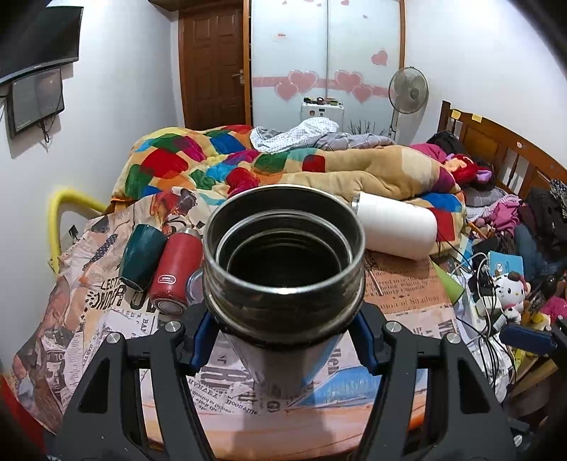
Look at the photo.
green cup (x, y): (142, 255)
can see the quilt-covered bed: YES
